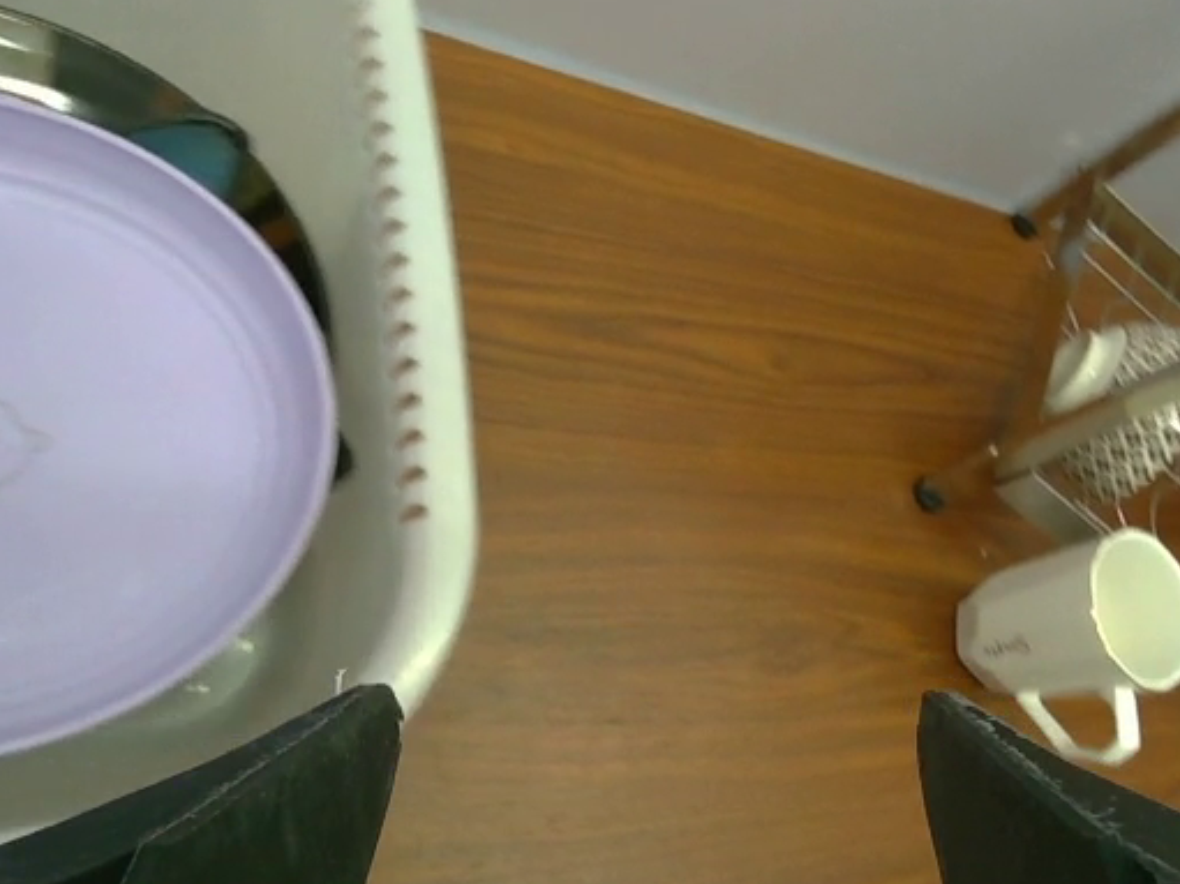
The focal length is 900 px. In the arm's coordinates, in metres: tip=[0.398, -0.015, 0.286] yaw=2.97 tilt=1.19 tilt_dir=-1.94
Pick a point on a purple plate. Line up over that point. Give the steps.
Purple plate: pixel (144, 405)
Where the gripper would land: (395, 782)
Error right in the image ≈ -0.103 m
Error up in the image ≈ 0.106 m
Image right, in the arm's axes = (cos(yaw), sin(yaw)) = (cos(2.97), sin(2.97)) = (-0.985, 0.171)
Image up, in the arm's axes = (-sin(yaw), cos(yaw)) = (-0.171, -0.985)
Move = error right * image right + error up * image up = -0.103 * (-0.985, 0.171) + 0.106 * (-0.171, -0.985) = (0.083, -0.122) m
New position = tip + move = (0.398, -0.015) + (0.083, -0.122) = (0.481, -0.137) m
Length of the move = sqrt(0.083^2 + (-0.122)^2) = 0.148 m
Already lined up (within 0.02 m)? 0.148 >= 0.02, so no
